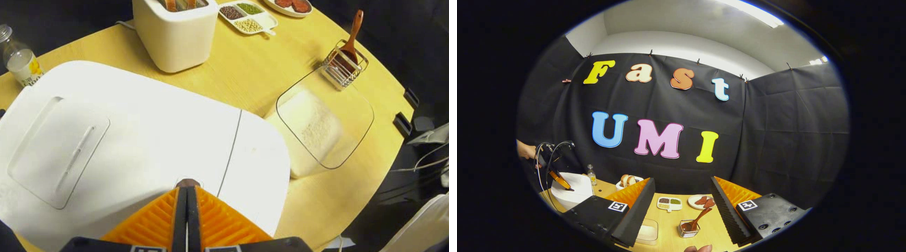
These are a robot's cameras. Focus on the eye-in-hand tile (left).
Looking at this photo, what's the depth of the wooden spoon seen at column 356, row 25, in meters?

~0.447 m

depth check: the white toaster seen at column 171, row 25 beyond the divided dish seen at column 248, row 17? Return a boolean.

False

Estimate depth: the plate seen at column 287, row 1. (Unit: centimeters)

~67.6 cm

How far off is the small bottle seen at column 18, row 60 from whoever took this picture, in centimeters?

~23.8 cm

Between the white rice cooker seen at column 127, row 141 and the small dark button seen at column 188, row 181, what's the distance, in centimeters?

~6.2 cm

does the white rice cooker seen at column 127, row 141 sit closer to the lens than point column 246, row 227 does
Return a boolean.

False

